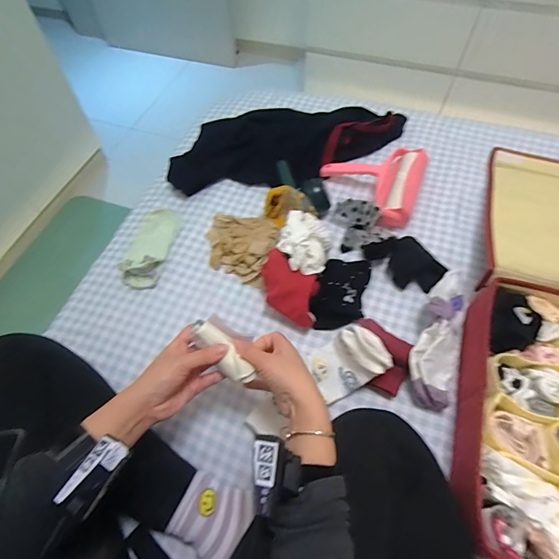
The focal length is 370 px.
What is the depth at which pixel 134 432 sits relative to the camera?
1.324 ft

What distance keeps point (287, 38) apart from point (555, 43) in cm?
105.1

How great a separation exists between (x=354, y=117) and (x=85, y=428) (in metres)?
0.752

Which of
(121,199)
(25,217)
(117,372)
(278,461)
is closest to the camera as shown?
(278,461)

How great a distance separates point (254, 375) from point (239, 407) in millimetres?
133

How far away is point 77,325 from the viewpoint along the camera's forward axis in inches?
23.94

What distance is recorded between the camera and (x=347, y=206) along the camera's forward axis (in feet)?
2.264

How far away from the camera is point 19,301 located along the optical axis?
1.212 meters

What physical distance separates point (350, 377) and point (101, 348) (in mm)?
392

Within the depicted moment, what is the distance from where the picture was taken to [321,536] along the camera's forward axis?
335 millimetres

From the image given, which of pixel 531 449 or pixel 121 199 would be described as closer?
pixel 531 449

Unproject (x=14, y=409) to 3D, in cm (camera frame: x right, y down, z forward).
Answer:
(-33.8, 16.5, 46.1)

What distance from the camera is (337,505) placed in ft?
1.142

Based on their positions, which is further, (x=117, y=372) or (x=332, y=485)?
(x=117, y=372)

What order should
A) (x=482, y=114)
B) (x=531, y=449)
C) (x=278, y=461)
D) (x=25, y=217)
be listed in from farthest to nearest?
(x=482, y=114) → (x=25, y=217) → (x=531, y=449) → (x=278, y=461)

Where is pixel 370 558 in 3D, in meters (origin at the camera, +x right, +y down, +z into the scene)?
(0.098, 0.301, 0.410)

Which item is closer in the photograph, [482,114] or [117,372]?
[117,372]

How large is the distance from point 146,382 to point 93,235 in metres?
1.111

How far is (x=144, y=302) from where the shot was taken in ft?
2.047

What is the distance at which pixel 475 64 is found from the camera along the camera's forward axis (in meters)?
1.360

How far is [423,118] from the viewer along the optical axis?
2.805 feet

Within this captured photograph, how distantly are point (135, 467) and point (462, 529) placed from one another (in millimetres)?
426

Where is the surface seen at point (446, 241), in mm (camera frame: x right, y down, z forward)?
(307, -71, 688)
